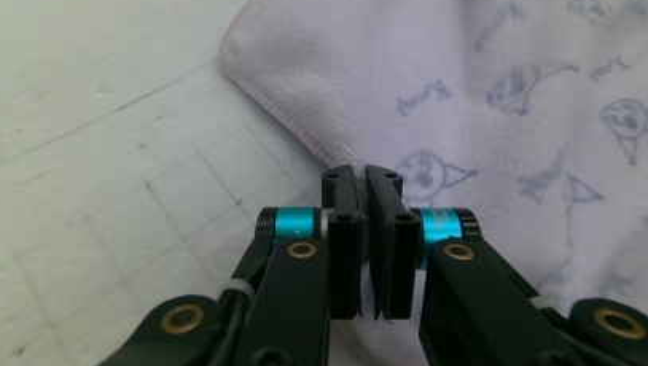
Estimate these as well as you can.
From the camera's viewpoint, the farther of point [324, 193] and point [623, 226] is point [623, 226].
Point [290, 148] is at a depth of 124 millimetres.
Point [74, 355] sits 91 millimetres from the camera.
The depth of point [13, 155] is 113 millimetres.
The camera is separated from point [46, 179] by 111 millimetres.
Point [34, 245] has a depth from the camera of 101 millimetres.
